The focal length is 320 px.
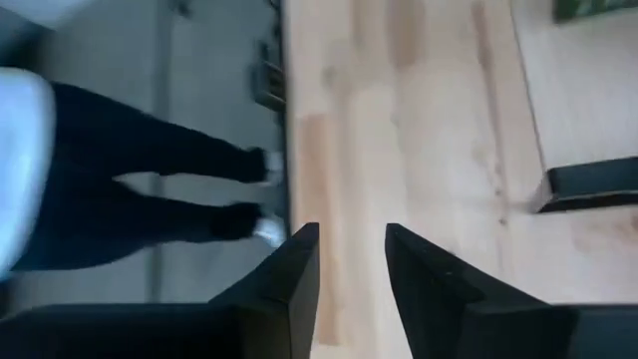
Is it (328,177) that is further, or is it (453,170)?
(328,177)

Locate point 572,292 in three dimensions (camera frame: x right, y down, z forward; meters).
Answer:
(0.201, 0.090, 0.259)

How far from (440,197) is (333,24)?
25.7cm

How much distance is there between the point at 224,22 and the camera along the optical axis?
64.53 inches

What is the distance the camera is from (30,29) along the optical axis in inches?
104.10

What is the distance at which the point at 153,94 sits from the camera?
6.145 feet

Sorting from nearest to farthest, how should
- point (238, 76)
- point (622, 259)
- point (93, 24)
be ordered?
point (622, 259) → point (238, 76) → point (93, 24)

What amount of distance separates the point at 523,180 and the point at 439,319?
268 millimetres

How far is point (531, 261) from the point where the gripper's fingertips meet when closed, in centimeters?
24.1

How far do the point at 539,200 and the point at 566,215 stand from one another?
0.022 meters

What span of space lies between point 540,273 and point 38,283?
119.55 inches

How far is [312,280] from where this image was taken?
8.2cm

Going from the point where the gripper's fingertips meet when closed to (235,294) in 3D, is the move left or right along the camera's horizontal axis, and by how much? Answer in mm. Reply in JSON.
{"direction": "left", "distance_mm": 28}

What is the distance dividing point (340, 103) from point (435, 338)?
345mm

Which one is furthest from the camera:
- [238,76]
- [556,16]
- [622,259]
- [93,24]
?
[93,24]

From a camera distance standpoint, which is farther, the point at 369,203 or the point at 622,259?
the point at 369,203

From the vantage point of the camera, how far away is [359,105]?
14.84 inches

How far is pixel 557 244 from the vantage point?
268 mm

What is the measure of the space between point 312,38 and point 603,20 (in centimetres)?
30.0

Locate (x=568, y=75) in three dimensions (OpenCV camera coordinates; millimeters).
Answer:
(213, -93, 279)

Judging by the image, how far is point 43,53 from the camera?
2.795m

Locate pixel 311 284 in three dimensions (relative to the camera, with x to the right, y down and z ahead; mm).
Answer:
(-3, 26, 80)

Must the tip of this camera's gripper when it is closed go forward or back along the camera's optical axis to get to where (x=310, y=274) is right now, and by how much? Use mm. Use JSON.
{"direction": "back", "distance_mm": 32}

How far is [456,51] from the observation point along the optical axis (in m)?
0.330

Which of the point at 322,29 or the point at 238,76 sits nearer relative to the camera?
the point at 322,29

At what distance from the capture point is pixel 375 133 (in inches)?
14.29

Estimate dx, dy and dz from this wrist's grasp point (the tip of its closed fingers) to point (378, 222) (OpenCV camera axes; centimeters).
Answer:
(4.7, 2.6, 23.8)
